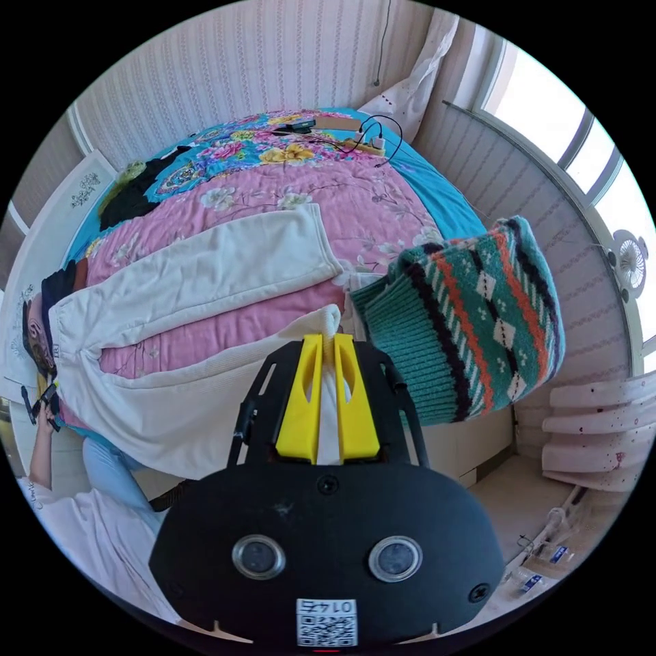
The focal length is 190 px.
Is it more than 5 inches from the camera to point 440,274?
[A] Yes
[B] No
A
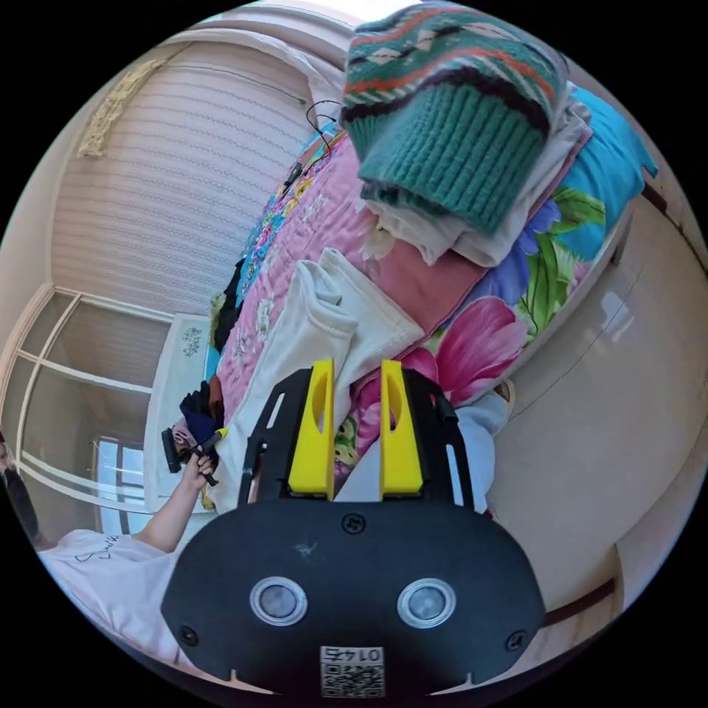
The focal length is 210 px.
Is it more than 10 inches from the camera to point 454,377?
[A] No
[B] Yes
A
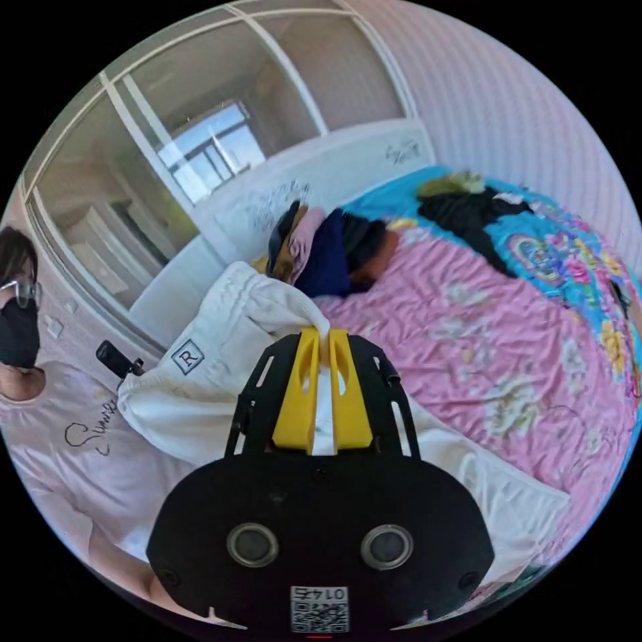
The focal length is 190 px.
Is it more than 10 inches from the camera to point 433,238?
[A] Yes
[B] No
A
